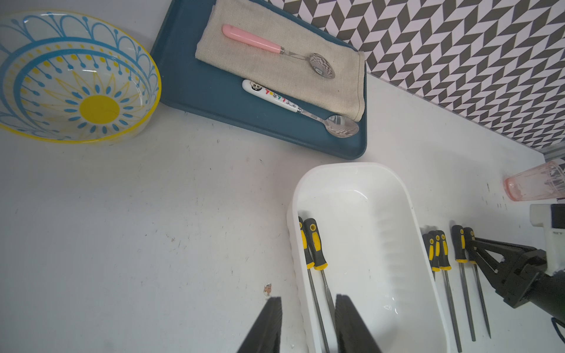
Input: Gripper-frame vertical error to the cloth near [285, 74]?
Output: The gripper's vertical error to the cloth near [285, 74], expressed in its own frame, is 9.5cm up.
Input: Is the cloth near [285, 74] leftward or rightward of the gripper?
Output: Compared with the jaws, the cloth is off to the left.
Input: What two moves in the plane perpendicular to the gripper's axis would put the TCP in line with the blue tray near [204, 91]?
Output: To center the blue tray near [204, 91] on the tool axis, the gripper moves 12.6cm left and 7.4cm up.
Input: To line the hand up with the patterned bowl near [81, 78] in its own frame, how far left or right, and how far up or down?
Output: The alignment correction needed for the patterned bowl near [81, 78] in the gripper's frame is 24.1cm left and 8.9cm up.
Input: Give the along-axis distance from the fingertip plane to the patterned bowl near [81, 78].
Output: To be level with the patterned bowl, the gripper must still advance 18.8cm.
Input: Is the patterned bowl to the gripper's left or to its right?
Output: In this image, the patterned bowl sits on the gripper's left.
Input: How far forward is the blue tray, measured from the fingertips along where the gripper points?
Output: The forward offset of the blue tray from the gripper's fingertips along the gripper's pointing direction is 24.3cm.
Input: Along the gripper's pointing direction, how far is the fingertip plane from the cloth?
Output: The axial distance from the jaws to the cloth is 30.1cm.
